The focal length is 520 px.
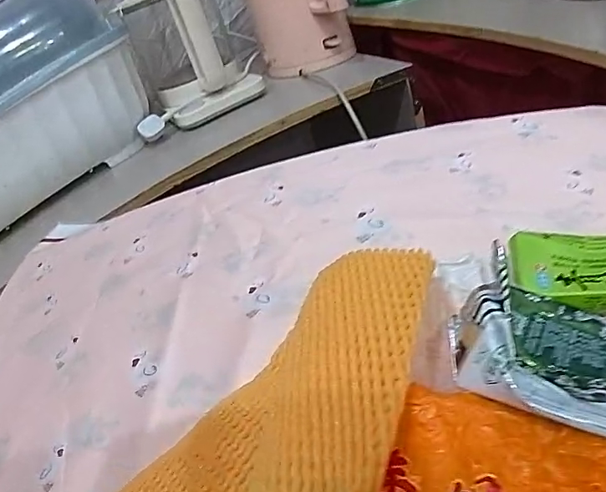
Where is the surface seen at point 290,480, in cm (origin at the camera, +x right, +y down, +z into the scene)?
(-0.5, 7.4, 15.3)

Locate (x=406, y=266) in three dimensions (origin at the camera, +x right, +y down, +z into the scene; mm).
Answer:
(45, 8, 222)

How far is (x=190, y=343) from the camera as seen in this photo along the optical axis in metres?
0.30

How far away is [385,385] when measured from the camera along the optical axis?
0.17 m

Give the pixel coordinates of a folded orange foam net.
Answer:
[304, 398]

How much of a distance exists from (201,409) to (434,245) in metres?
0.16

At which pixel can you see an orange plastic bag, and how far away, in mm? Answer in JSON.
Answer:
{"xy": [515, 487], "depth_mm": 148}

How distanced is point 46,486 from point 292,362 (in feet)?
0.57

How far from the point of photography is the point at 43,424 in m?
0.29

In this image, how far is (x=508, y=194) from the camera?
32.5 centimetres

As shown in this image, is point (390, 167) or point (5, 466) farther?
point (390, 167)

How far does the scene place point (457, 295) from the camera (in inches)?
9.95

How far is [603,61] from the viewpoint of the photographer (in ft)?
1.44

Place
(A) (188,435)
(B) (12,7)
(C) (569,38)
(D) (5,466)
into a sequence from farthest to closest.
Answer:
1. (B) (12,7)
2. (C) (569,38)
3. (D) (5,466)
4. (A) (188,435)

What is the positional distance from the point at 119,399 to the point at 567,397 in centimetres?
24.3

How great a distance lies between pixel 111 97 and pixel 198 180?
7.26 inches

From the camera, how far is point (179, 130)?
0.73 meters

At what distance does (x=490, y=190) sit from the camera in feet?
1.09

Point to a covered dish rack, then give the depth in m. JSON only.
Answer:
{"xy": [5, 105], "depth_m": 0.568}

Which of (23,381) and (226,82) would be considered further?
(226,82)
